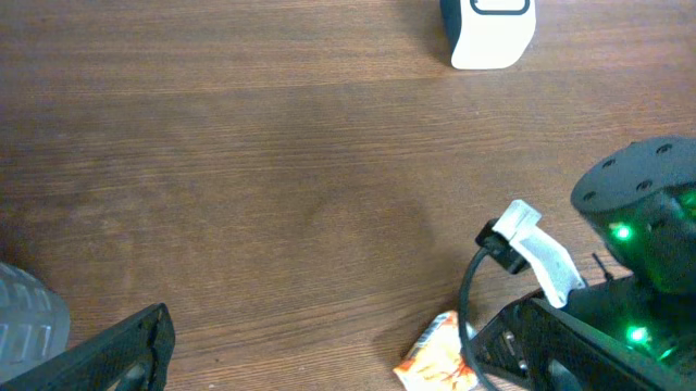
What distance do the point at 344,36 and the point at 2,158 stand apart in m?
0.384

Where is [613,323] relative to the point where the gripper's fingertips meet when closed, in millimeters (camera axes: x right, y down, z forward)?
(159, 42, 113)

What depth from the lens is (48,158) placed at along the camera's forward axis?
348 millimetres

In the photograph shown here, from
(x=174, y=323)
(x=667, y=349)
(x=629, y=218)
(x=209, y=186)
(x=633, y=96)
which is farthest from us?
(x=633, y=96)

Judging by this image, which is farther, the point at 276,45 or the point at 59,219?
the point at 276,45

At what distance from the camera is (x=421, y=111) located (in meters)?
0.416

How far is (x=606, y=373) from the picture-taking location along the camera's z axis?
0.212ft

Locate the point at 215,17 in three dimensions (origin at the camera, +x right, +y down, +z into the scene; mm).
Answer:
(-164, -219, 429)

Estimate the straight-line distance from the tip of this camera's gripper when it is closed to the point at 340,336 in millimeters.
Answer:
245

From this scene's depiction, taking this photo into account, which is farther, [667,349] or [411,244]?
[411,244]

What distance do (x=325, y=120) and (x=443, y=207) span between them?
0.530ft

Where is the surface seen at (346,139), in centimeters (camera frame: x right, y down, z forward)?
(-0.4, -6.3, 39.2)

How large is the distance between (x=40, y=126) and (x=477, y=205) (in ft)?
1.522

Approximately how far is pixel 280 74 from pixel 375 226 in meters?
0.210

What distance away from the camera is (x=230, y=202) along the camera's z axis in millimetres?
353

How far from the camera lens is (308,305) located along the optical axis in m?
0.328

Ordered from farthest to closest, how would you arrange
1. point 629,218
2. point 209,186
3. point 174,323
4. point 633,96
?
point 633,96, point 209,186, point 174,323, point 629,218

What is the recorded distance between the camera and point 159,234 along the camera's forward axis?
0.335 m

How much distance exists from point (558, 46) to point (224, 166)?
467 millimetres

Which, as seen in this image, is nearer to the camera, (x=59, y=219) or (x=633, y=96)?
(x=59, y=219)

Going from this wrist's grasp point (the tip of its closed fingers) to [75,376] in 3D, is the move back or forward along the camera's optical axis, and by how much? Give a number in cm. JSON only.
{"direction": "back", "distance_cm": 3.3}

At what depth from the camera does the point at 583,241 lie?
383 mm

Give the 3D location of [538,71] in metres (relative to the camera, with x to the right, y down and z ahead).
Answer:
(0.249, -0.165, 0.461)

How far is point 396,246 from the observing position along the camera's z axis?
35.7 cm

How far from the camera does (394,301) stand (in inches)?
13.29

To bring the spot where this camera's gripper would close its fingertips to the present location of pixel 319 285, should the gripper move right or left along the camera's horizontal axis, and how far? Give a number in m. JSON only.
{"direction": "left", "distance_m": 0.028}

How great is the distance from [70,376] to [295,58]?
16.21 inches
